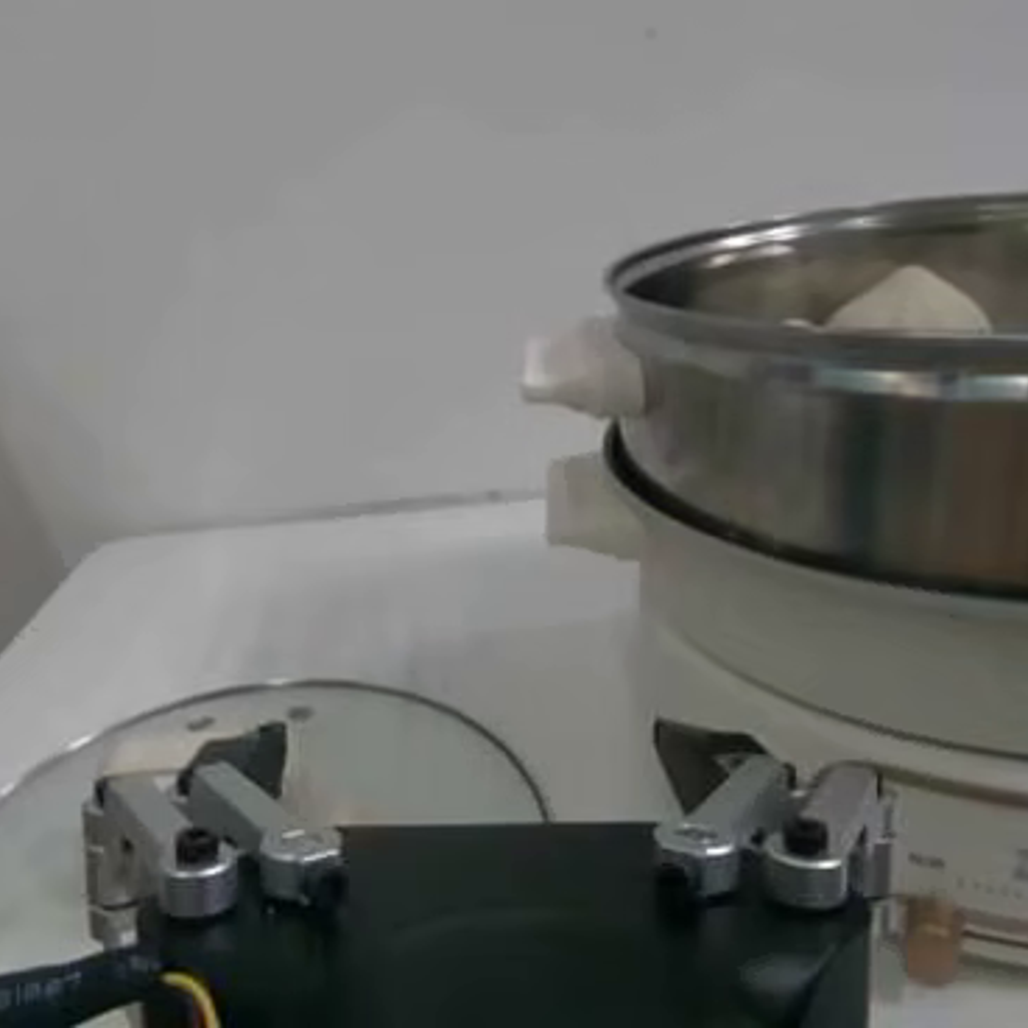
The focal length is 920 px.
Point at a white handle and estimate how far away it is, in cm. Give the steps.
Pixel: (579, 370)
Edge pixels: (523, 368), (641, 368)
Size in the image = 641 - 523 = 118 px
Physical size ≈ 4.6 cm
Distance from the camera = focal length × physical size / size in the image = 920 × 4.6 / 118 = 35.9 cm
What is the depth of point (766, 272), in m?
0.449
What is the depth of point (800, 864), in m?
0.148
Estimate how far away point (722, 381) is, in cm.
28.5
